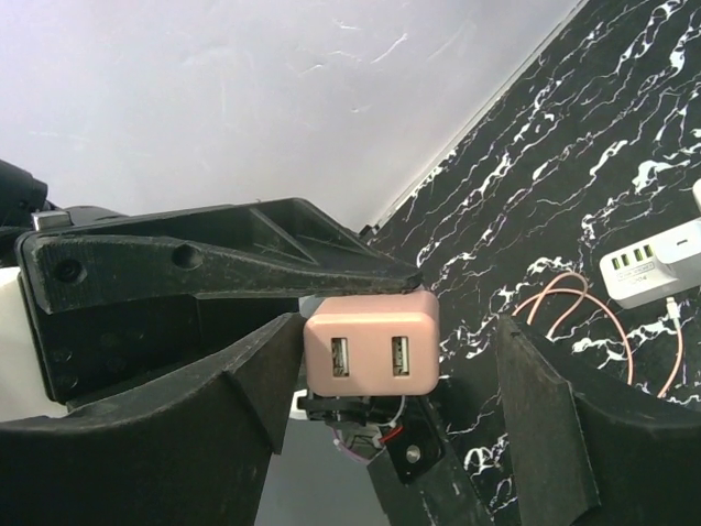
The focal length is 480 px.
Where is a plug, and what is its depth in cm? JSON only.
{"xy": [370, 332], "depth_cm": 14.0}
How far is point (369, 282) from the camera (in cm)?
16.3
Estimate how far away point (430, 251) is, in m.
0.67
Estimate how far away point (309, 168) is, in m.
0.70
